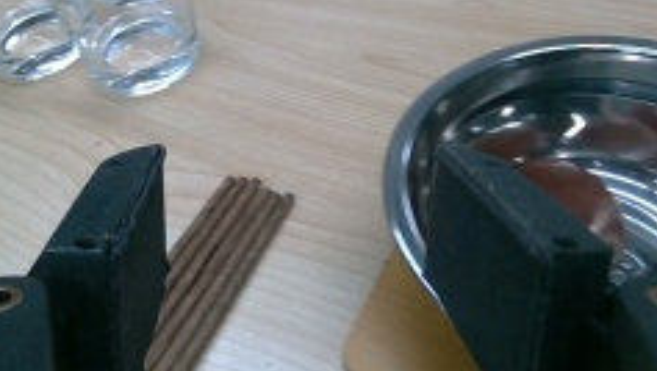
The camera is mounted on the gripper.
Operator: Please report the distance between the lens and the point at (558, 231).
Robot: 7.8 centimeters
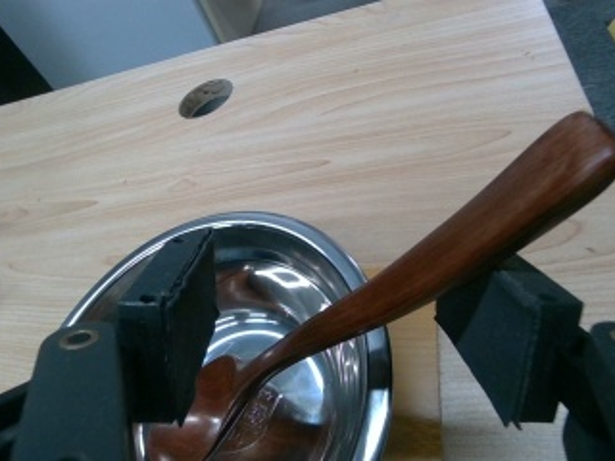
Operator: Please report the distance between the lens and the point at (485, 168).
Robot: 21.2 centimeters
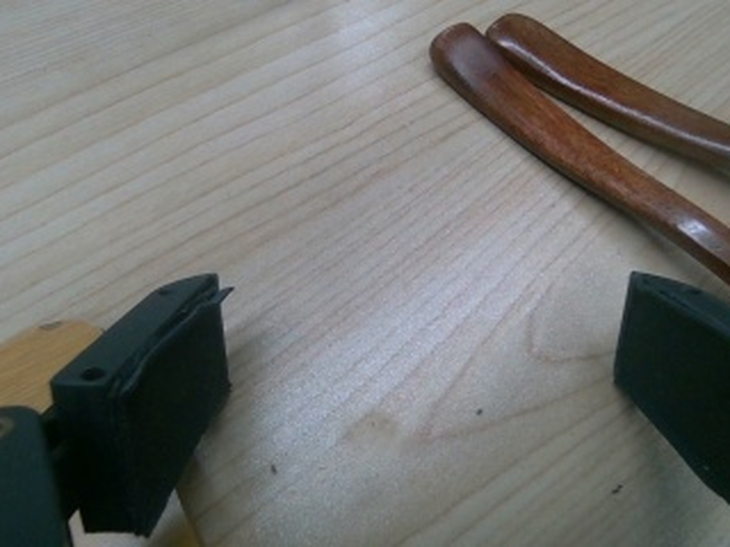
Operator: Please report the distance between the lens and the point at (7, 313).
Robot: 10.9 centimeters
